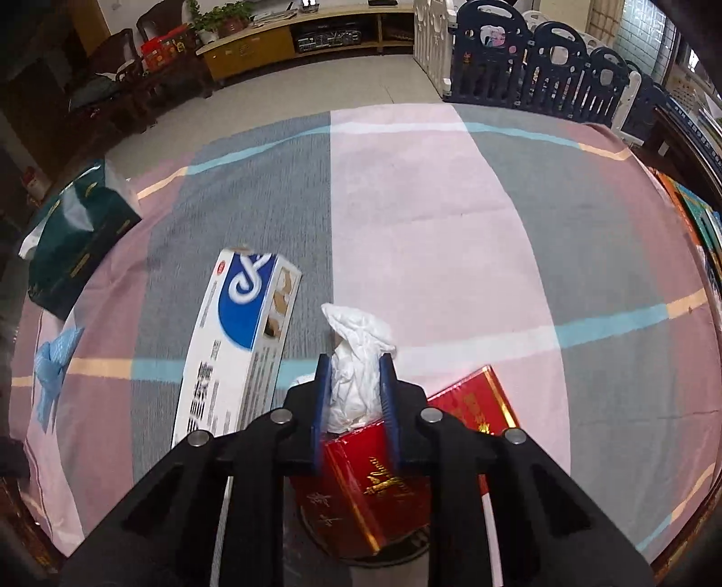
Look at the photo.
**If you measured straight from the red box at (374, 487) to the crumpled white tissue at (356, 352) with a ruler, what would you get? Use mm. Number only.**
60

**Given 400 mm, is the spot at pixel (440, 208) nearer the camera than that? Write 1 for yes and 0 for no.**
1

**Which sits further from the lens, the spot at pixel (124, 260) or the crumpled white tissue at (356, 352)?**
spot at pixel (124, 260)

